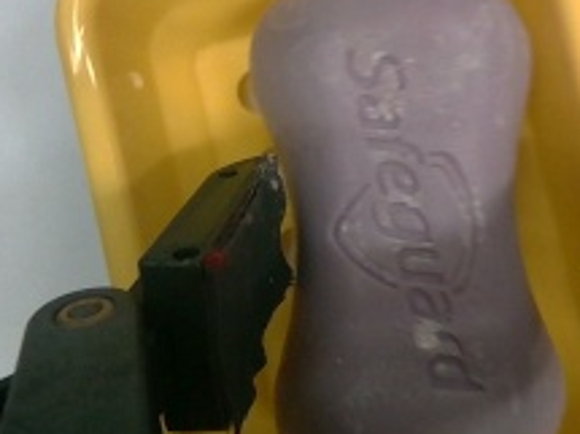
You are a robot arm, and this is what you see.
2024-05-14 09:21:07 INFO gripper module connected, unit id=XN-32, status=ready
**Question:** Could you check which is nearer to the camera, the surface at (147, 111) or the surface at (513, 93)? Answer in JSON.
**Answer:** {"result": "surface at (513, 93)"}

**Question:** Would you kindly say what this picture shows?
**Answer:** The picture shows a dark gripper finger beside a purplish bar of soap in a yellow container.

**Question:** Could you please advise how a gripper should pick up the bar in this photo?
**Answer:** Please grip it gently but securely at its narrow middle, as soap can be slippery.

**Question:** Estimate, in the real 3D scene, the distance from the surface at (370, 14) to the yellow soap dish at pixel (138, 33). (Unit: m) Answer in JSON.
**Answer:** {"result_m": 0.061}

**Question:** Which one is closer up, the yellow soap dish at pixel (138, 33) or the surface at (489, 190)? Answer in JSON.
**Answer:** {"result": "surface at (489, 190)"}

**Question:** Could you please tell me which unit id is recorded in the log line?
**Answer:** The unit id is XN-32.

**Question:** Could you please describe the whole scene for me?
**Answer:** A pale purple bar of soap embossed with the word "Safeguard" rests in a yellow plastic dish. A dark gripper finger with a jagged edge reaches in from the lower left, close to the side of the soap. A plain greyish surface is visible at the left.

